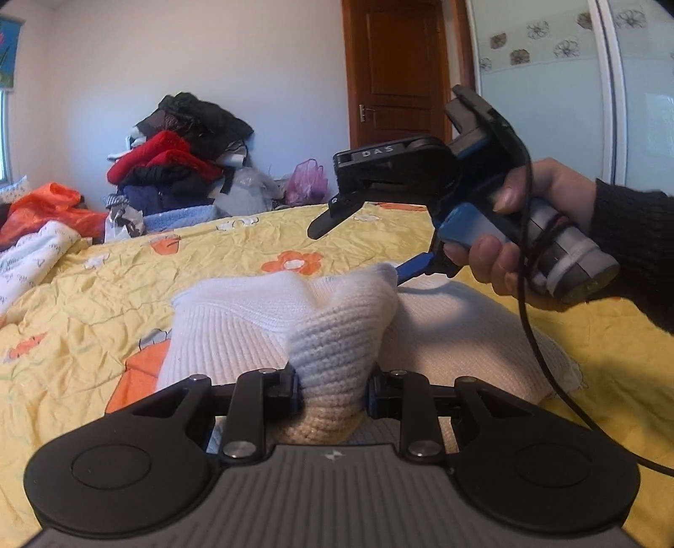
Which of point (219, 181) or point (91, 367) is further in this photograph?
point (219, 181)

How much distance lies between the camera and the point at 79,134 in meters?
1.76

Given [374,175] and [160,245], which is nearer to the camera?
[374,175]

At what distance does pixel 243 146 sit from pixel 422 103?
148.8 centimetres

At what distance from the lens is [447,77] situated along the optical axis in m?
2.17

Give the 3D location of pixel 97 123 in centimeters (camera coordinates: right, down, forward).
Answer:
(-190.4, -126.8, 177.4)

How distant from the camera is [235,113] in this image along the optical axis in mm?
2050

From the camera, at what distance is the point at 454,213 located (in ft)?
0.65

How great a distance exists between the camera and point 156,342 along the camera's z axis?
0.30 m

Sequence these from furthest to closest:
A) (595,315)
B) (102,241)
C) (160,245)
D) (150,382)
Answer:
(102,241), (160,245), (595,315), (150,382)

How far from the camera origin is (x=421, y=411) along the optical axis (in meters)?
0.08

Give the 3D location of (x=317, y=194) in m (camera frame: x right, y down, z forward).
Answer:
(-0.109, -0.602, 2.164)

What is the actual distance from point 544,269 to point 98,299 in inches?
21.08

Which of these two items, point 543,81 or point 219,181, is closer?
point 543,81

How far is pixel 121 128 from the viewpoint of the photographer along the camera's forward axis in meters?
1.86

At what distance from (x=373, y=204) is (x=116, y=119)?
233.4 cm

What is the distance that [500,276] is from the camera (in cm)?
17.4

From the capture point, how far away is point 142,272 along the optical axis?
1.568ft

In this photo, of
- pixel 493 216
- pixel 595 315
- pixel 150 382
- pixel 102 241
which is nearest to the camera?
pixel 493 216

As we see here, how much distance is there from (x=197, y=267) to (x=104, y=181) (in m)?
2.36

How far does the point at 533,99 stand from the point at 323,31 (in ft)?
5.92

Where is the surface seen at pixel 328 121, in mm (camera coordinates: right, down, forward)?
(-32, -1227, 2220)

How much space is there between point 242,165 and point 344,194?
190.0 cm
